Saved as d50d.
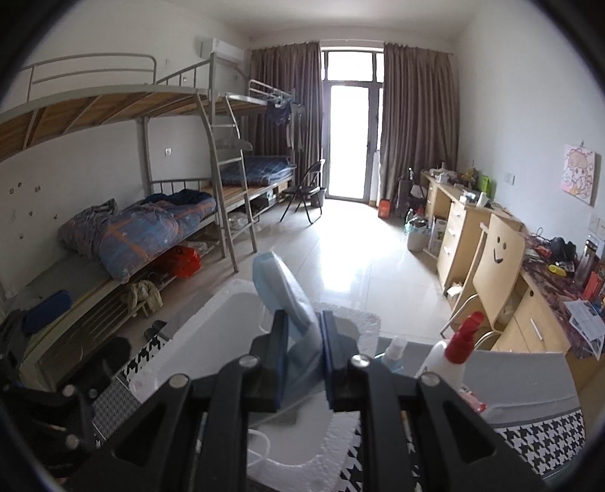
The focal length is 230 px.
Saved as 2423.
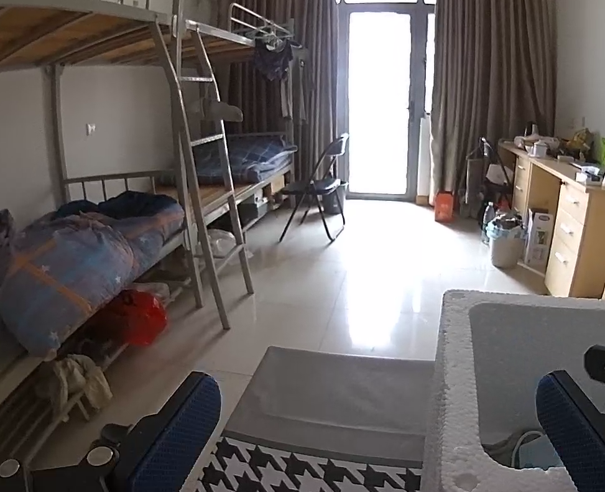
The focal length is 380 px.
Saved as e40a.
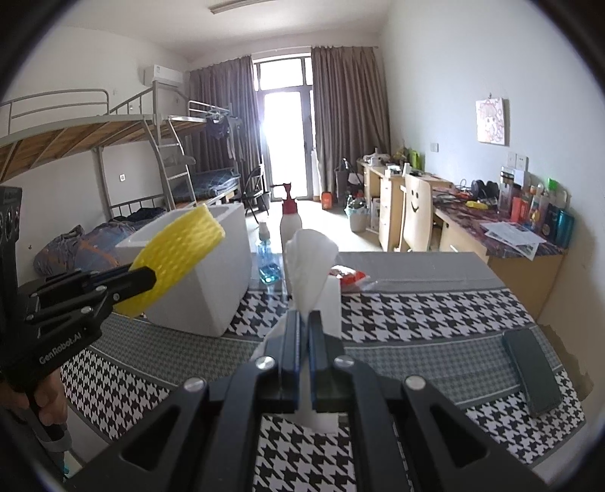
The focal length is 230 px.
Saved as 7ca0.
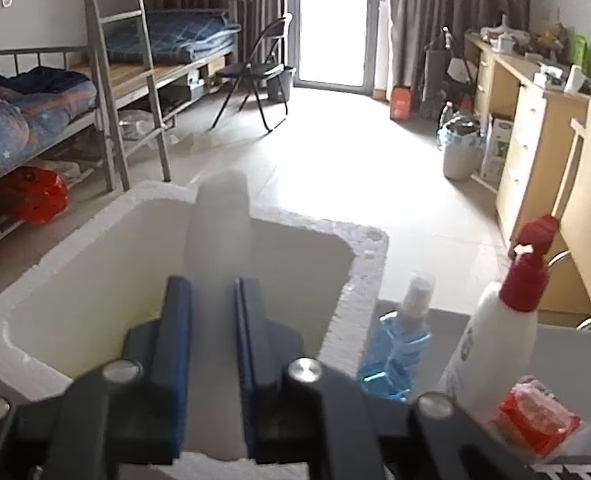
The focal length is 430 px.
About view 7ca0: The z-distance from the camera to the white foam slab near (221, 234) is 14 centimeters.
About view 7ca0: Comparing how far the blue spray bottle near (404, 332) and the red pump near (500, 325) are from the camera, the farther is the blue spray bottle.
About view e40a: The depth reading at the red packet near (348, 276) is 41 centimeters.
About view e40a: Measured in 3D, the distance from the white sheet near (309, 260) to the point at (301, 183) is 383 centimeters.
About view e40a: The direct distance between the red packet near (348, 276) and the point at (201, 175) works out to 377 centimeters.
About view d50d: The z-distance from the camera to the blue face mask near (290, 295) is 12 centimeters.
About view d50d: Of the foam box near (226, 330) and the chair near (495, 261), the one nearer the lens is the foam box.
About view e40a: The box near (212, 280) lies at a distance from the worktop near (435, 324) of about 34 centimeters.
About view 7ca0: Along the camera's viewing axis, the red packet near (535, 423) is 28 centimeters out.
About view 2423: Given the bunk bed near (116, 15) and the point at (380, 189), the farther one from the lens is the point at (380, 189).
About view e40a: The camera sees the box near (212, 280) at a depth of 29 centimeters.
